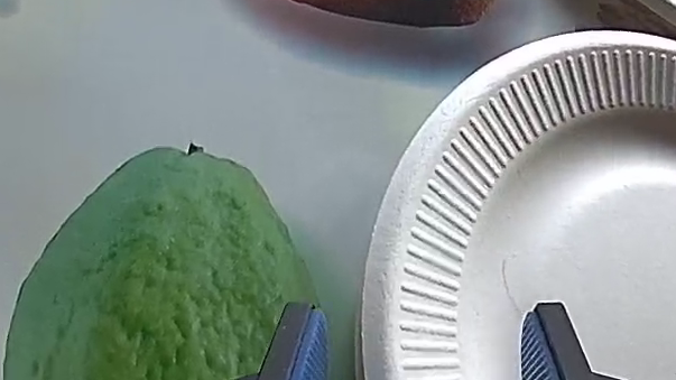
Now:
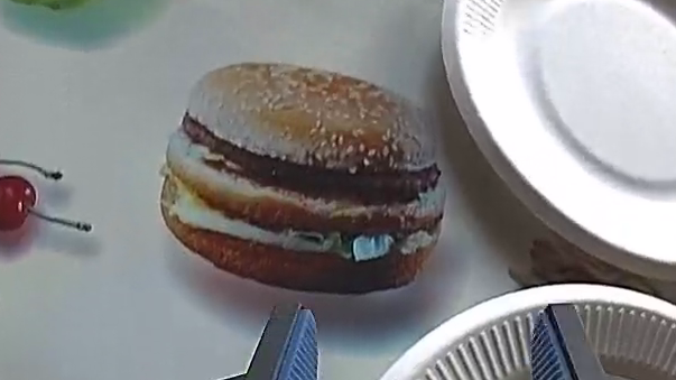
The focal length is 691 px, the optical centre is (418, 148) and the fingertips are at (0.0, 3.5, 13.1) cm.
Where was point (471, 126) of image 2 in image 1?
out of view
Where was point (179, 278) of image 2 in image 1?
out of view
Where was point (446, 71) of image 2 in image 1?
out of view
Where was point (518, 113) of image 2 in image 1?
out of view
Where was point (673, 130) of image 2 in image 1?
out of view
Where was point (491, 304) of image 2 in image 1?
[558, 39]
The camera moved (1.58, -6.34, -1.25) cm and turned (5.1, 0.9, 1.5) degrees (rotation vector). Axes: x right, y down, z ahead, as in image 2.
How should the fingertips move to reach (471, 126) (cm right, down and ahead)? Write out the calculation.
Same point in image 1: out of view, so can't triangulate
Depth ≈ 24.2 cm
Right of the camera = (x - centre x) * depth / focal length = (471 - 418) * 24.2 / 691 = 1.9 cm
Down from the camera = (y - centre y) * depth / focal length = (126 - 148) * 24.2 / 691 = -0.8 cm
From the fingertips = (right, down, depth) - fingertips = (1.9, -0.8, 24.2) - (0.0, 3.5, 13.1) = (1.9, -4.3, 11.1) cm
Between the fingers? no
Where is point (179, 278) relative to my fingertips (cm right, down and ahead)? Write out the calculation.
Same point in image 1: out of view, so can't triangulate
Depth ≈ 19.7 cm
Right of the camera ≈ -7.2 cm
Down from the camera ≈ 3.9 cm
From the fingertips = (right, down, depth) - fingertips = (-7.2, 3.9, 19.7) - (0.0, 3.5, 13.1) = (-7.2, 0.4, 6.6) cm
Between the fingers? no
